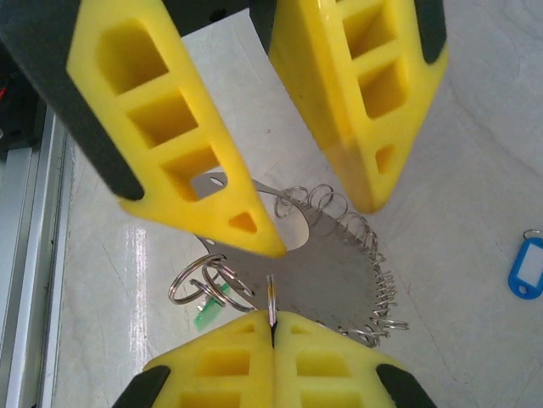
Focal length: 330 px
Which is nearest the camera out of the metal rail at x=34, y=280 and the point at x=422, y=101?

It's the point at x=422, y=101.

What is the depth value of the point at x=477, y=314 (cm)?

Its depth is about 23.2 cm.

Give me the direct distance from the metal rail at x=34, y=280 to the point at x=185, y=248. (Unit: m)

approx 0.118 m

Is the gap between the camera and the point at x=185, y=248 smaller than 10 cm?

No.

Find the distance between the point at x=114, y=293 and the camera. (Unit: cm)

I'd estimate 24.8 cm.

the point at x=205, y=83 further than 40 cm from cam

No.

